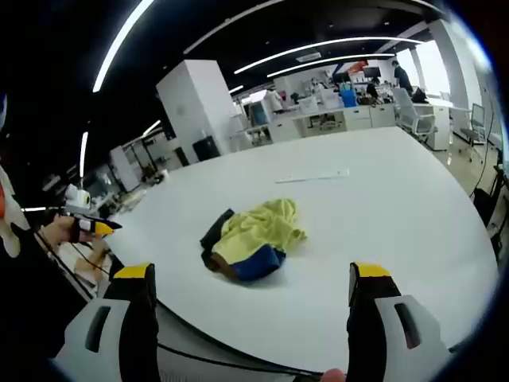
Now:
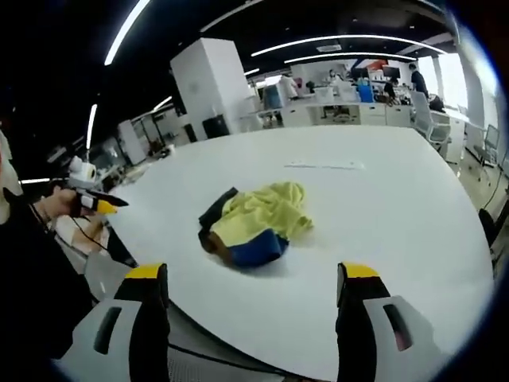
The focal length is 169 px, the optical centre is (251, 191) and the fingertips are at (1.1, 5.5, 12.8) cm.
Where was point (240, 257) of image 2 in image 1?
[242, 272]
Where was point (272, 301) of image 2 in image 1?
[275, 308]
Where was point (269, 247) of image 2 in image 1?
[268, 261]
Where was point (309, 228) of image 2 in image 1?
[303, 239]
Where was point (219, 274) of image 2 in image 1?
[222, 290]
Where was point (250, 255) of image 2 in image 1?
[251, 269]
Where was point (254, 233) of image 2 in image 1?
[253, 249]
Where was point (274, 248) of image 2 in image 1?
[273, 261]
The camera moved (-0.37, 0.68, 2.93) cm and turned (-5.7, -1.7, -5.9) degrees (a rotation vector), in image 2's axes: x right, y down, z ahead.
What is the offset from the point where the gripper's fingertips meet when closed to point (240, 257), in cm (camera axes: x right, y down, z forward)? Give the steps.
Match in image 1: (242, 272)
Lens distortion: small
Without the rotation = (242, 272) rotated by (5.7, 1.7, 5.9) degrees = (240, 251)
Shift in y = 251 − 257 = -6 px, too small to triangulate
Estimated depth ≈ 31.0 cm
Right of the camera ≈ -2.1 cm
Down from the camera ≈ 12.7 cm
From the fingertips = (right, down, depth) − fingertips = (-2.1, 12.7, 31.0) − (1.1, 5.5, 12.8) = (-3.2, 7.2, 18.2) cm
Between the fingers? no
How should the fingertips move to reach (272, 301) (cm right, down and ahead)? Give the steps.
Match in image 1: (275, 308)
Lens distortion: too large to triangulate
Estimated depth ≈ 23.7 cm
Right of the camera ≈ 3.5 cm
Down from the camera ≈ 18.3 cm
From the fingertips = (right, down, depth) − fingertips = (3.5, 18.3, 23.7) − (1.1, 5.5, 12.8) = (2.4, 12.8, 10.9) cm
Between the fingers? no
